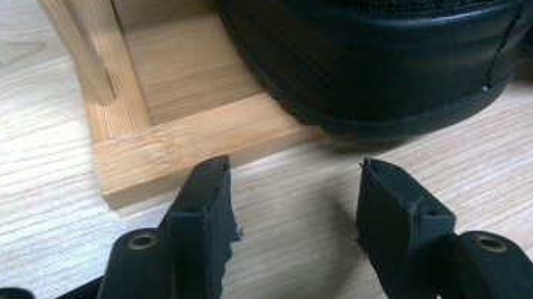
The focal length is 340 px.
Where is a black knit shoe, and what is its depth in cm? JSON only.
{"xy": [381, 62], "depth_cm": 8.2}
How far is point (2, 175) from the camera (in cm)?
11.5
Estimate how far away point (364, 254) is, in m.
0.105
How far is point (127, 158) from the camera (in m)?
0.109
